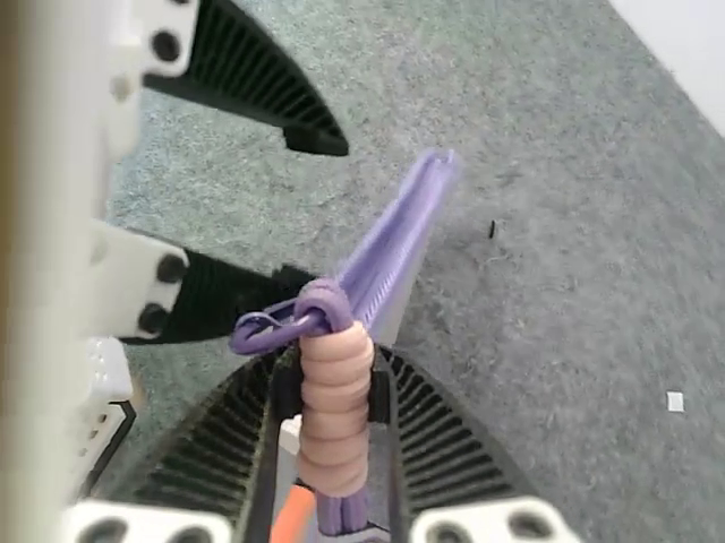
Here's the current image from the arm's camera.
- sensor-to-small white scrap at x=674, y=401 distance: 0.364m
- farther object (pixel x=469, y=488 | pixel x=539, y=322): pixel x=539, y=322
- shallower of pixel x=472, y=347 and pixel x=131, y=513: pixel x=131, y=513
- real distance the small white scrap at x=674, y=401 to pixel x=546, y=387: 0.093m
- depth of pixel x=546, y=387: 0.359m
- measured distance pixel x=539, y=322 to pixel x=469, y=488: 0.311m
- pixel x=573, y=347 camera depth: 0.369m
